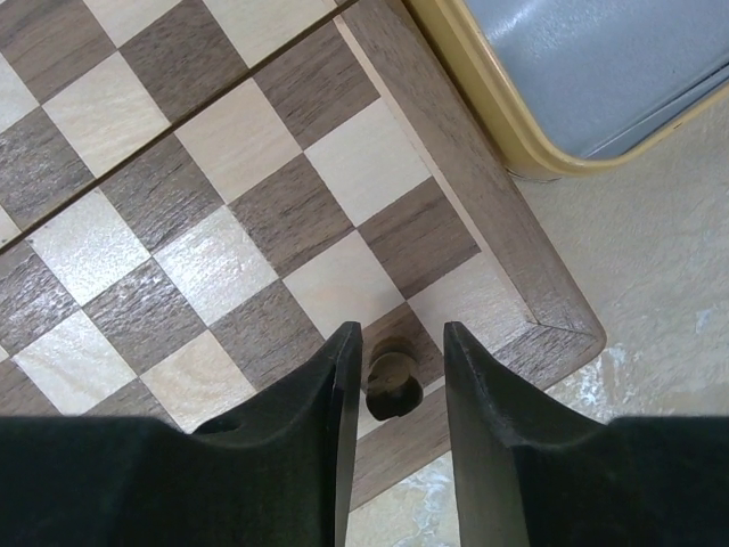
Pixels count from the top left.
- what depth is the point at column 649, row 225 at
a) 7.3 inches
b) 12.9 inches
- a) 7.3 inches
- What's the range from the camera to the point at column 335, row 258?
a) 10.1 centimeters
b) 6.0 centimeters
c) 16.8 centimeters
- c) 16.8 centimeters
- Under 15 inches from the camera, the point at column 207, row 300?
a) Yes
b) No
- a) Yes
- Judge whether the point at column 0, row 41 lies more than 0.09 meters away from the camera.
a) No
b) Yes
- b) Yes
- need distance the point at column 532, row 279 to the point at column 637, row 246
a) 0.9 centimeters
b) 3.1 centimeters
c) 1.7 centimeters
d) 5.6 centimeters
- d) 5.6 centimeters
